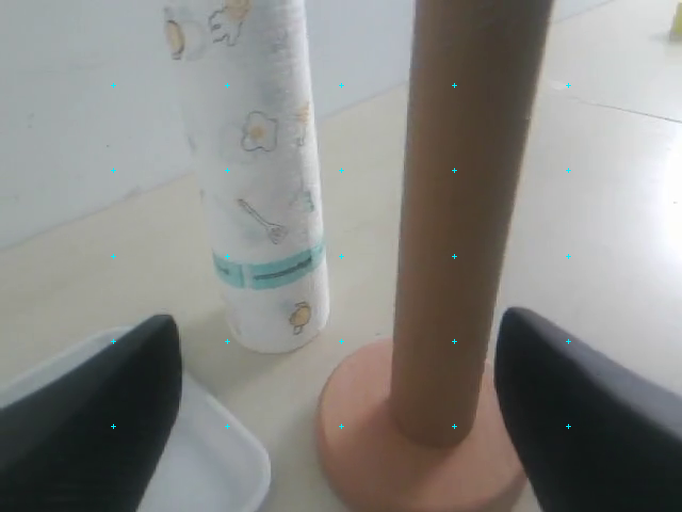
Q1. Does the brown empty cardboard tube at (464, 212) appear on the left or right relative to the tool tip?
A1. Right.

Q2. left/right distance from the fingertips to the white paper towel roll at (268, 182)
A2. Left by 45 mm.

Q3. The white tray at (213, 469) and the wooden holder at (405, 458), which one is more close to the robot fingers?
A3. The wooden holder.

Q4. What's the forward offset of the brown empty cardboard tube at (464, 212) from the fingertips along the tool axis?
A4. 105 mm.

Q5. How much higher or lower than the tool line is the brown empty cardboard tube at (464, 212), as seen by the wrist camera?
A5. Up by 3 mm.

